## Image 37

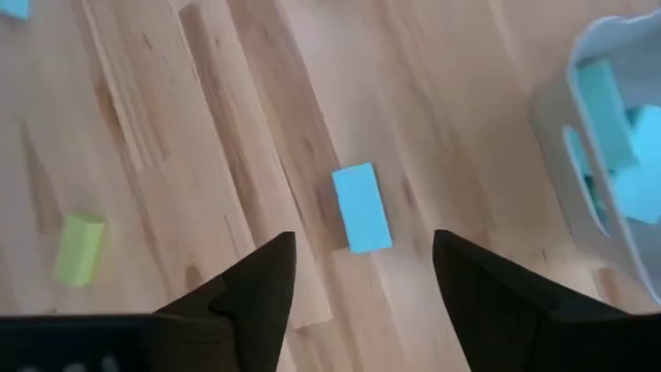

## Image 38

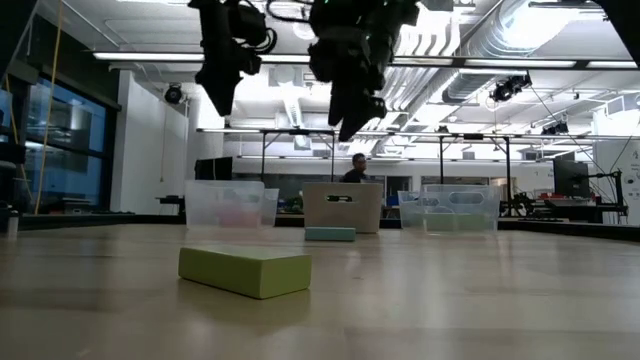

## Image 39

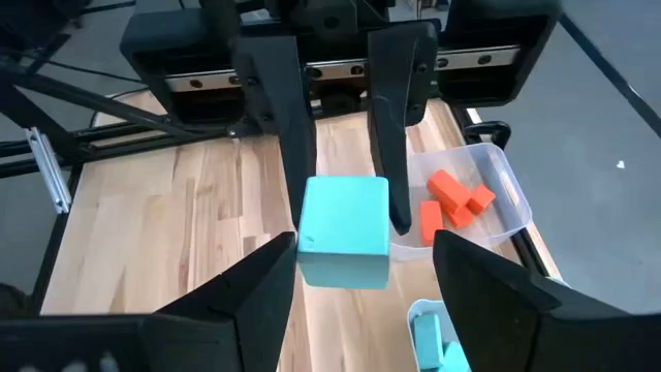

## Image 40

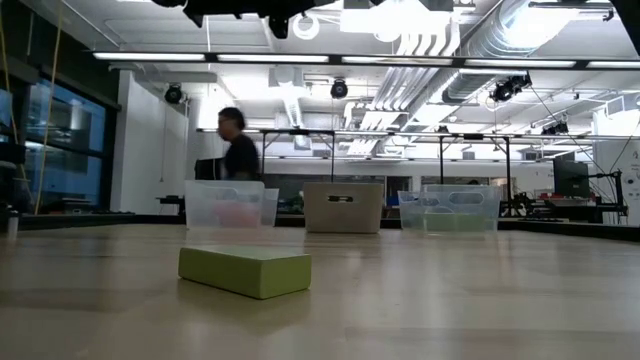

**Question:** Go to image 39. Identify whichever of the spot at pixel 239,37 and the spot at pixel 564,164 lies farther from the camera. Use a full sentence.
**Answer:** As for the spot at pixel 239,37 and the spot at pixel 564,164, the farther away is the spot at pixel 564,164.

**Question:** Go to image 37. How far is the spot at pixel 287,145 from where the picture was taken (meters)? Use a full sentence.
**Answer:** The spot at pixel 287,145 is at a depth of 0.262 m.

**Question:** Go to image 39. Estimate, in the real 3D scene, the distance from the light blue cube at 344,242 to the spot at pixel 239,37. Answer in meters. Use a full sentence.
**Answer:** The actual distance between the light blue cube at 344,242 and the spot at pixel 239,37 is close to 0.109 m.

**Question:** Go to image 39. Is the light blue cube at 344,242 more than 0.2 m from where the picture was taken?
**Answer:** No.

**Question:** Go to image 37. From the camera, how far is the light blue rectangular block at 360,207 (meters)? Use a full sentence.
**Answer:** Relative to the camera, the light blue rectangular block at 360,207 sits at a depth of 0.237 m.

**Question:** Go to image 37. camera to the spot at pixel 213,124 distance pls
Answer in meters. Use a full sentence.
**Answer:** The estimated depth of the spot at pixel 213,124 from the camera is 0.275 m.

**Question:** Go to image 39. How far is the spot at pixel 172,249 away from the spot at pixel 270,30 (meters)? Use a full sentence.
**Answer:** Taking depth into account, the spot at pixel 172,249 and the spot at pixel 270,30 are 0.482 m apart.

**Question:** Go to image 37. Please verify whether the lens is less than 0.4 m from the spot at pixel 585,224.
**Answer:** Yes.

